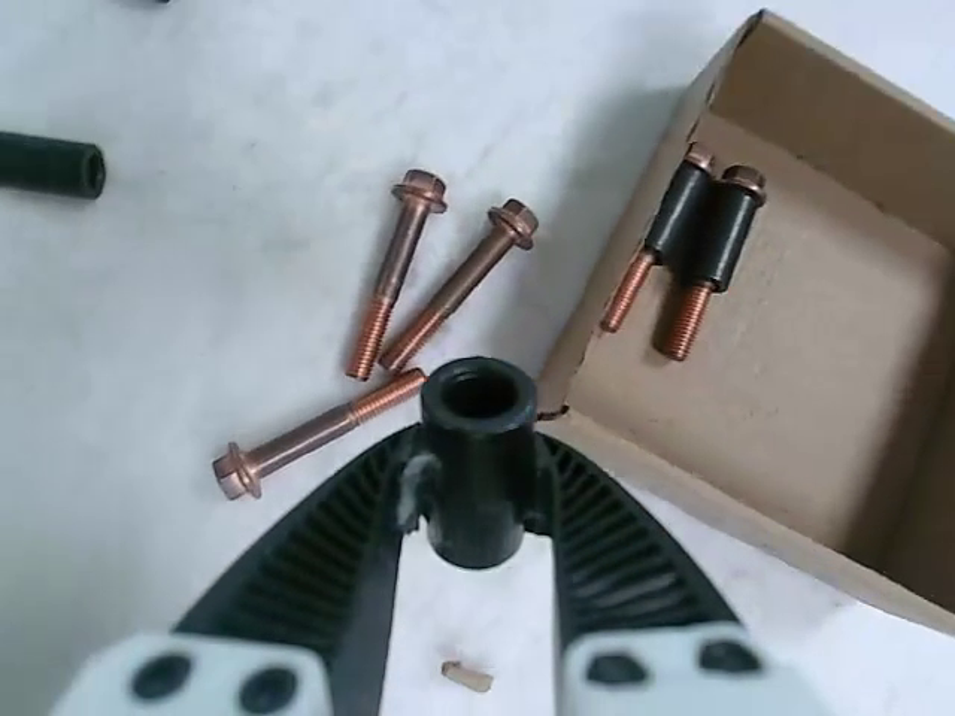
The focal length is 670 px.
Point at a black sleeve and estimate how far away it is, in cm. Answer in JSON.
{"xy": [479, 500], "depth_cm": 11.9}
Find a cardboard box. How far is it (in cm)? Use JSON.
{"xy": [837, 402], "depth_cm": 26.6}
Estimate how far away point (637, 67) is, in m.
0.269
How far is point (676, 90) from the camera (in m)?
0.271
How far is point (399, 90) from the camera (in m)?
0.256
